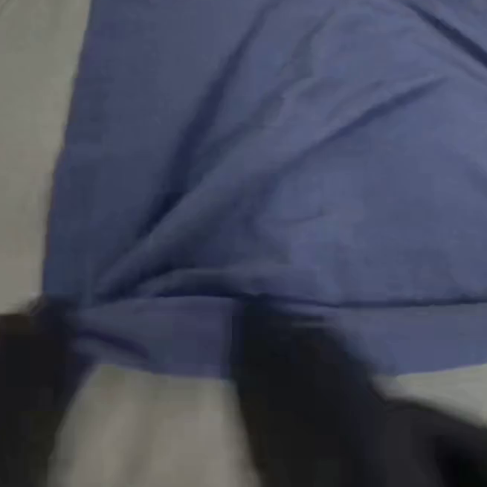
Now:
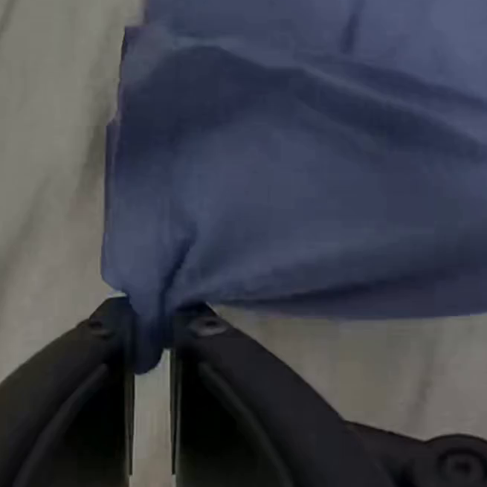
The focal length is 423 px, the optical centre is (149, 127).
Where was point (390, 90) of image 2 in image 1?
[265, 161]
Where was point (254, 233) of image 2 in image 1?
[116, 264]
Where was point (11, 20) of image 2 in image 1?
out of view
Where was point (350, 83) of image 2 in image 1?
[227, 153]
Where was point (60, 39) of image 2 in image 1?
out of view
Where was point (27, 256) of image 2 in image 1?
out of view
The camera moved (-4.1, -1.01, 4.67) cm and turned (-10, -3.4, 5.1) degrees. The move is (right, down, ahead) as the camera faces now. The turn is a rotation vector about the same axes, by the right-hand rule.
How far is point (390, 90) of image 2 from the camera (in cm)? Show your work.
Match in image 1: (265, 161)
Lens distortion: too large to triangulate
Estimated depth ≈ 19.8 cm
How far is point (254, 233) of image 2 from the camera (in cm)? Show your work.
Match in image 1: (116, 264)
Lens distortion: too large to triangulate
Estimated depth ≈ 16.1 cm
